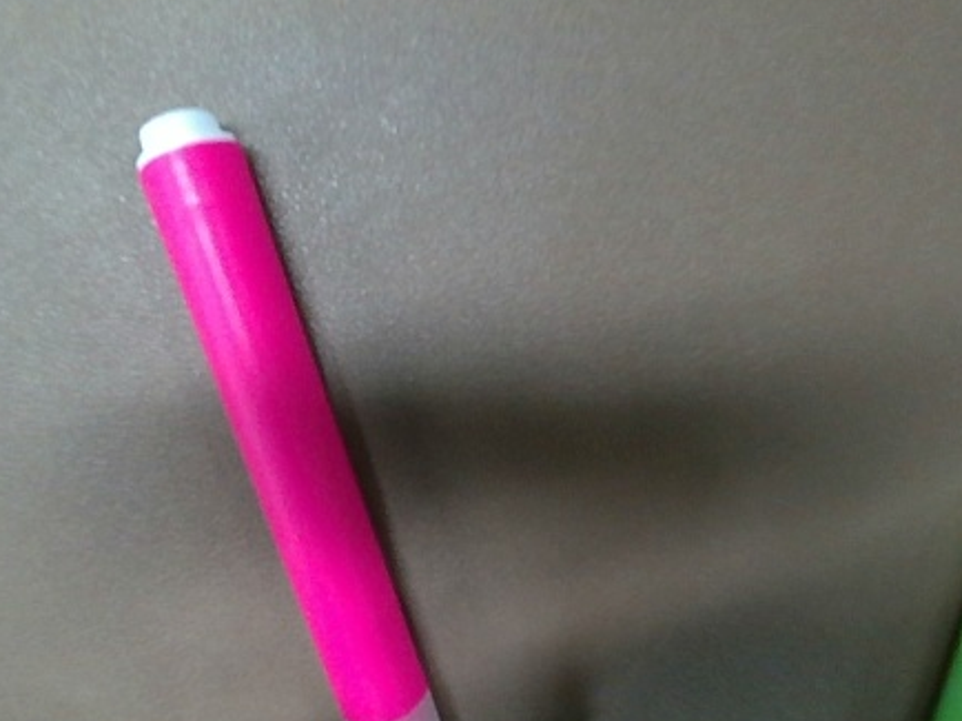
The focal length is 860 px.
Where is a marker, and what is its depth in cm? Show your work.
Position in the image: (198, 183)
Edges: (270, 525), (359, 492)
Size in pixels = √((359 − 270)² + (525 − 492)²) = 95 px
True size ≈ 1.4 cm
Depth = focal length × true size ÷ size in pixels = 860 × 1.4 ÷ 95 = 12.7 cm
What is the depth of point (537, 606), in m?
0.144
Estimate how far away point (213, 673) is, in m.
0.146
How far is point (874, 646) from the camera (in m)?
0.148
